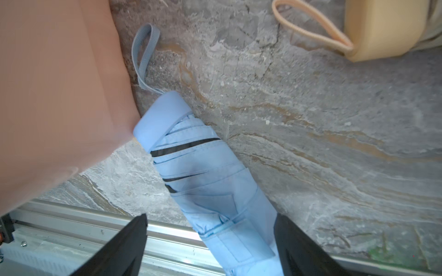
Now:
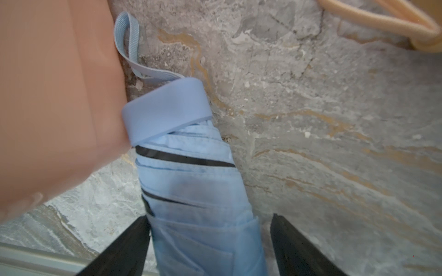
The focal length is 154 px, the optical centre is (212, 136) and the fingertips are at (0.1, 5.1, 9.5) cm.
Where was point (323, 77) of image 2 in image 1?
[279, 77]
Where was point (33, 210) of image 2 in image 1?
[71, 178]
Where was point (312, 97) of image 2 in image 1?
[271, 93]
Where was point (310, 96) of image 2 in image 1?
[269, 93]
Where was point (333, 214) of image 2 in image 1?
[286, 180]
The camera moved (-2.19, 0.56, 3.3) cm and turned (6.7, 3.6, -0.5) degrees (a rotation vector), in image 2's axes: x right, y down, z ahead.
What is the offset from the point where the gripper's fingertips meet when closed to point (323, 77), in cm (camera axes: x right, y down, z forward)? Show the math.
In image 1: (279, 77)
Lens distortion: small
Corrected for the turn = (279, 77) rotated by (-6.7, -3.6, 0.5) degrees = (266, 99)
Parallax in x = 266 - 323 = -57 px
Pixels from centre = 266 - 212 = 54 px
Depth = (focal length * move right - pixels from centre * move ahead) / parallax = (154 * (-2.19) - 54 * 3.3) / (-57) = (-337.26 - 178.2) / (-57) = -515.46 / (-57) = 9.0 cm
Right of the camera ≈ 6.5 cm
Down from the camera ≈ -3.2 cm
Offset = (right, down, depth) - fingertips = (6.5, -3.2, 9.0) - (0.1, 5.1, 9.5) = (6.4, -8.3, -0.5) cm
Between the fingers? no
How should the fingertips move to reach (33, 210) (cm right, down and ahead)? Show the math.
In image 1: (71, 178)
Lens distortion: small, but non-square pixels can throw off triangulation
Estimated depth ≈ 15.1 cm
Right of the camera ≈ -17.6 cm
Down from the camera ≈ 6.8 cm
Offset = (right, down, depth) - fingertips = (-17.6, 6.8, 15.1) - (0.1, 5.1, 9.5) = (-17.7, 1.7, 5.6) cm
Between the fingers? no
